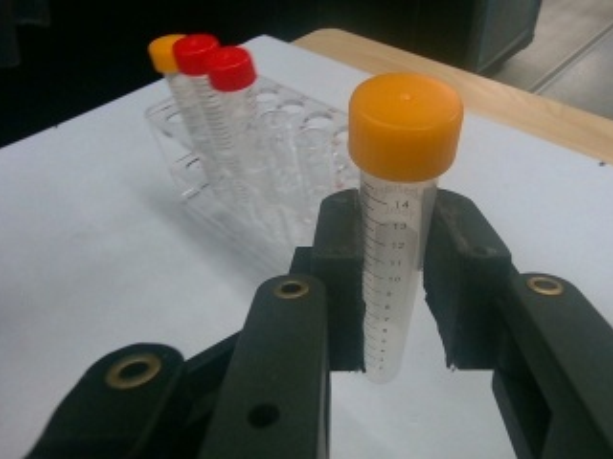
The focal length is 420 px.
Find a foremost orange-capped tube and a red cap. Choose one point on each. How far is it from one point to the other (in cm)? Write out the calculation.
Foremost orange-capped tube: pixel (405, 125), depth: about 6.4 cm
Red cap: pixel (230, 65), depth: about 17.4 cm
Offset across the image: about 8.1 cm
Depth offset = 17.4 - 6.4 = 11.0 cm
Straight-line distance = sqrt(offset across the image^2 + depth offset^2) = sqrt(8.1^2 + 11.0^2) = 13.7 cm
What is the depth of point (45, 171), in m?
0.334
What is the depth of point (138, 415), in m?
0.050
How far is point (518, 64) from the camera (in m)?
1.886
